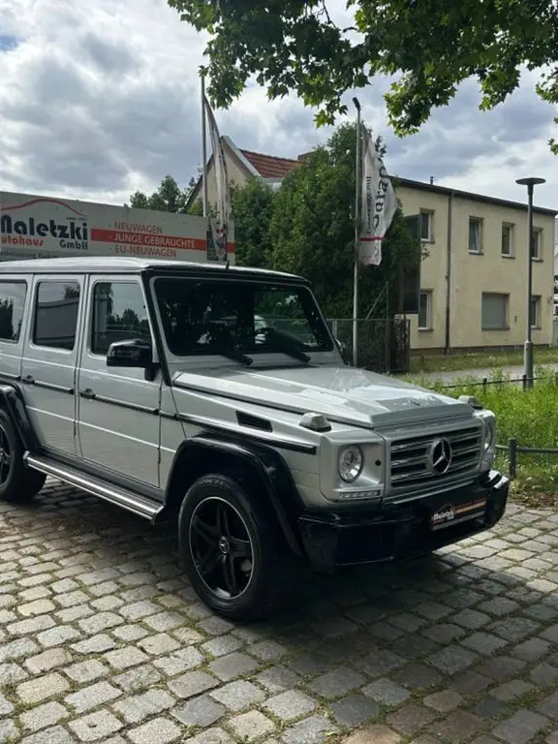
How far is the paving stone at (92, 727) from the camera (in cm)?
295.9
